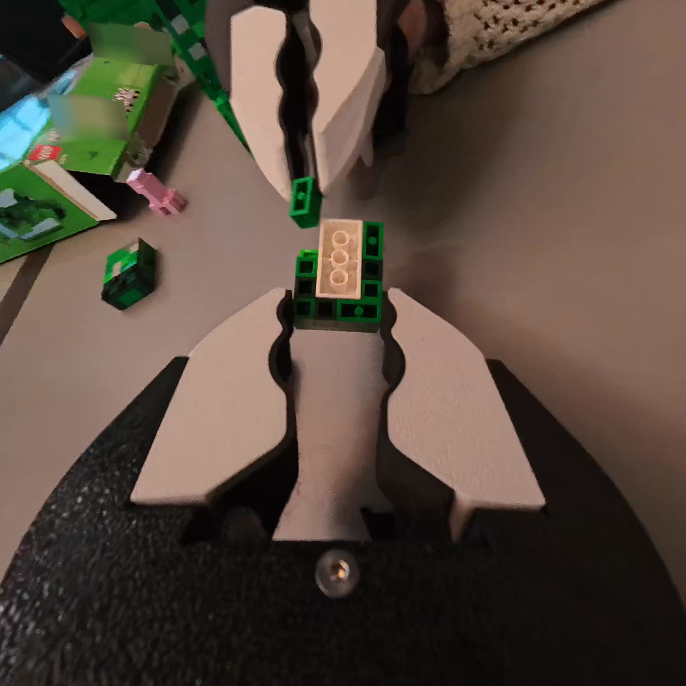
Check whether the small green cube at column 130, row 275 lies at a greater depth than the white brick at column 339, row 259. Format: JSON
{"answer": true}
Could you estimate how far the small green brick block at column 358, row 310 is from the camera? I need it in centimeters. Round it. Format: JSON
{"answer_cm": 13}
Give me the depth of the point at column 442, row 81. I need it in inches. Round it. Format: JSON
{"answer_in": 9}
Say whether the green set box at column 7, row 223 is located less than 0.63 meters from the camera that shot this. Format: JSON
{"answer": true}
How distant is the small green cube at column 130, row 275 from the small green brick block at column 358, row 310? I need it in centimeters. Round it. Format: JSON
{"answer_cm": 20}
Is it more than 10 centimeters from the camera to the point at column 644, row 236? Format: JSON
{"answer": true}
